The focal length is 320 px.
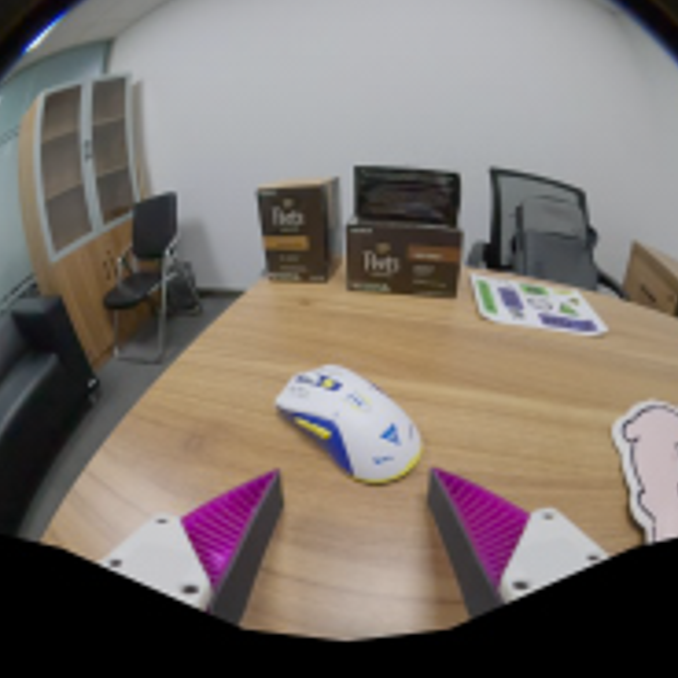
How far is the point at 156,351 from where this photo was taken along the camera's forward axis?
1.631 metres

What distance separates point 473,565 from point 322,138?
1.734m

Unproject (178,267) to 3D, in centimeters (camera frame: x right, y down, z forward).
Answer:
(-101.0, -45.8, 182.2)

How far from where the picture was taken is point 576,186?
1119 millimetres

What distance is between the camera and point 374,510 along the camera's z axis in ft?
0.622

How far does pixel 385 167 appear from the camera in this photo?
14.00 inches

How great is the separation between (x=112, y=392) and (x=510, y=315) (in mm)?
1770

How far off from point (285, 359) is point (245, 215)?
170.2 cm

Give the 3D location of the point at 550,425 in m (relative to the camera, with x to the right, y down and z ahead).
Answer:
(0.184, 0.074, 0.229)

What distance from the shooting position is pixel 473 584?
72 mm

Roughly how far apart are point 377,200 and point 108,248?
1.907 metres

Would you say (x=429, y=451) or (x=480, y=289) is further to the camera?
(x=480, y=289)

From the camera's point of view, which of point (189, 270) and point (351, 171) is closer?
point (351, 171)

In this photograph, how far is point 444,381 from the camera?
0.287 m

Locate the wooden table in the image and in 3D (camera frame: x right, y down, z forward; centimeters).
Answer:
(488, 374), at (14.6, 3.3, 29.1)

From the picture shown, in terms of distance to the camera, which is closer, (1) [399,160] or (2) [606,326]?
(2) [606,326]

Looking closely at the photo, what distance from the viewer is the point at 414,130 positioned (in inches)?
50.15

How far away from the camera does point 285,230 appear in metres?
0.435
